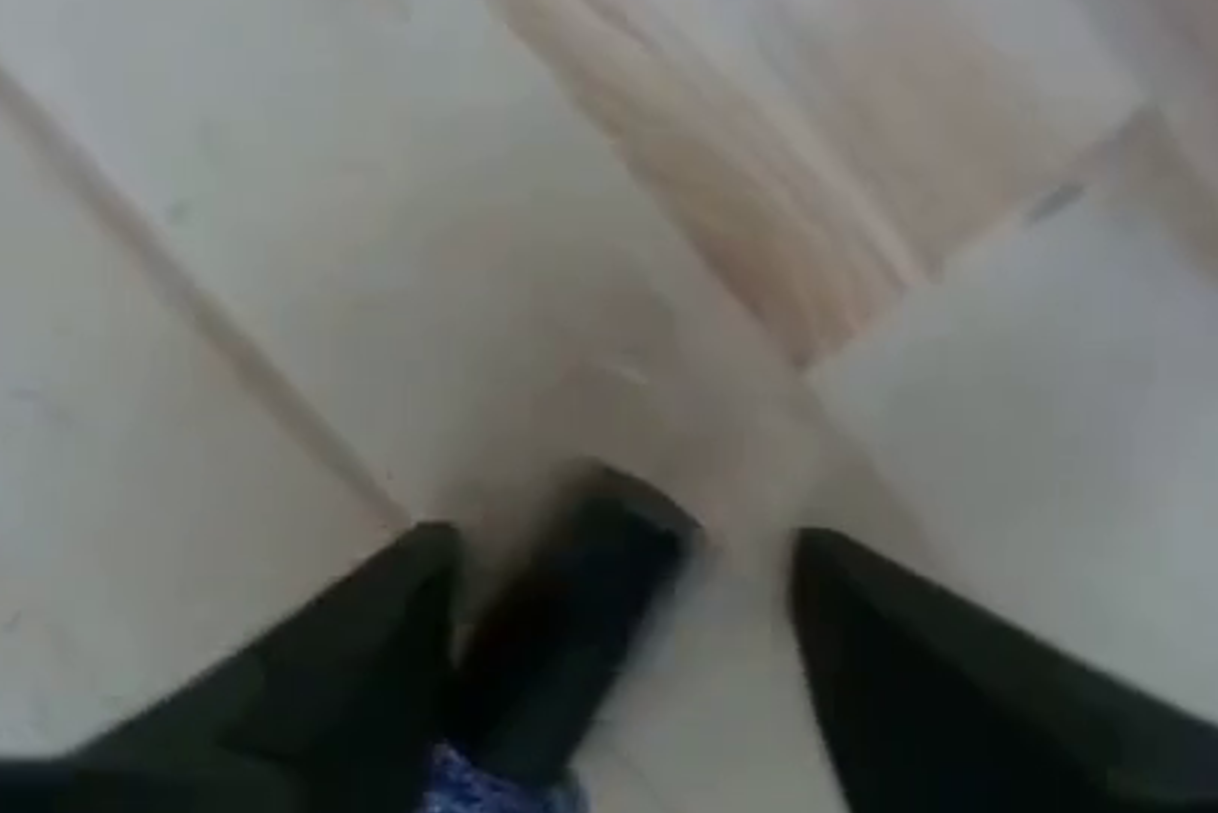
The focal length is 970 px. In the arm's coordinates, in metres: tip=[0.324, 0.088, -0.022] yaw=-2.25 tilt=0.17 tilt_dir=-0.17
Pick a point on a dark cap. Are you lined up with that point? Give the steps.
Dark cap: pixel (577, 607)
Spot straight below the gripper: (623, 563)
Error right in the picture ≈ -0.005 m
Error up in the picture ≈ 0.001 m
Picture right, in the arm's axes = (cos(yaw), sin(yaw)) = (cos(-2.25), sin(-2.25)) = (-0.628, -0.778)
Picture up, in the arm's axes = (-sin(yaw), cos(yaw)) = (0.778, -0.628)
Move = error right × picture right + error up × picture up = -0.005 × (-0.628, -0.778) + 0.001 × (0.778, -0.628) = (0.004, 0.003) m
New position = tip + move = (0.324, 0.088) + (0.004, 0.003) = (0.328, 0.091) m
Length of the move = √(0.004² + 0.003²) = 0.005 m
Lined up (within 0.02 m)? 0.005 < 0.02, so yes
